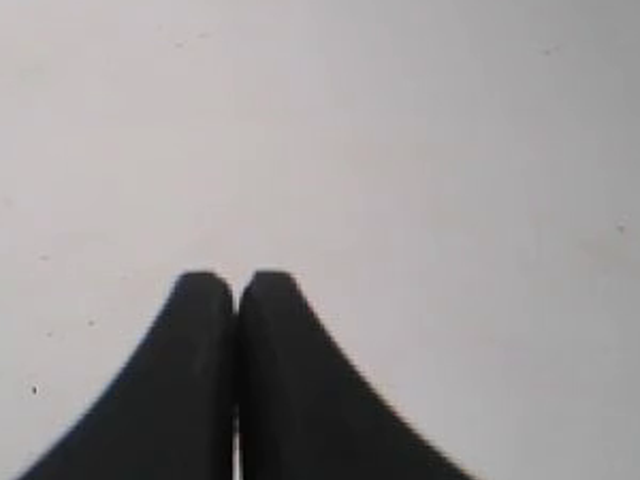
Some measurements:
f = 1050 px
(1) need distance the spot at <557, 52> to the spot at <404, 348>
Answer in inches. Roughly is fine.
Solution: Approximately 8 inches
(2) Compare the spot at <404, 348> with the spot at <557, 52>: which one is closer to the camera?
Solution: The spot at <404, 348>
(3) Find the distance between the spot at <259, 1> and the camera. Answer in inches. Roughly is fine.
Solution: Approximately 21 inches
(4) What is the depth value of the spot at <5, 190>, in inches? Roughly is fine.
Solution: Approximately 16 inches
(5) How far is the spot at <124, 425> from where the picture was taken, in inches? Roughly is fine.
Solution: Approximately 3 inches
